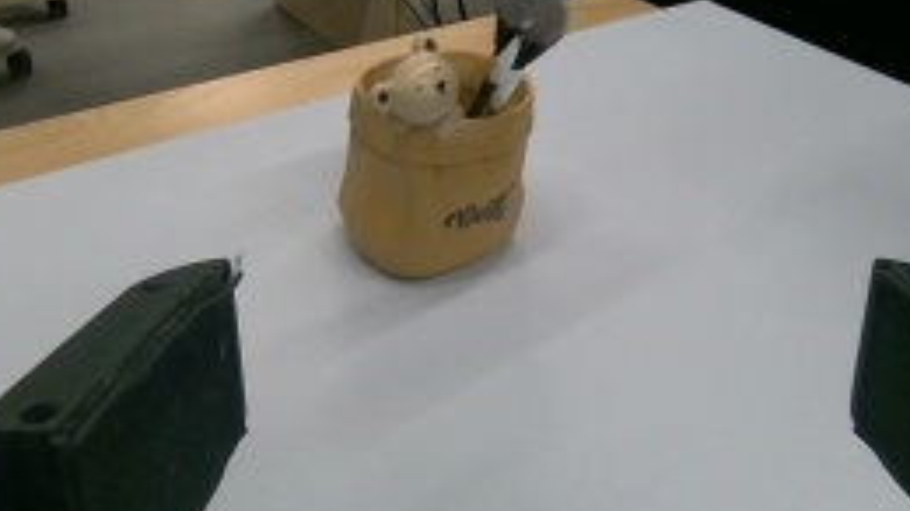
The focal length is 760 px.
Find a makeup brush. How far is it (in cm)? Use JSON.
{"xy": [519, 26], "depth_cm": 25.2}
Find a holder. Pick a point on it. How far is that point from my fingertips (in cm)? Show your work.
Where the fingertips would meet: pixel (535, 306), depth ≈ 11.4 cm
Holder: pixel (435, 183), depth ≈ 30.7 cm
Forward = object depth - fingertip depth = 30.7 - 11.4 = 19.3 cm
Right of the fingertips ≈ -2.4 cm
Down from the fingertips ≈ -3.7 cm
Straight-line distance = √(forward² + right² + down²) = √(19.3² + (-2.4)² + (-3.7)²) = 19.8 cm
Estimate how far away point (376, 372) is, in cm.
29.5
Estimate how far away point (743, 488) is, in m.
0.265
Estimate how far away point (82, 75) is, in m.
1.762
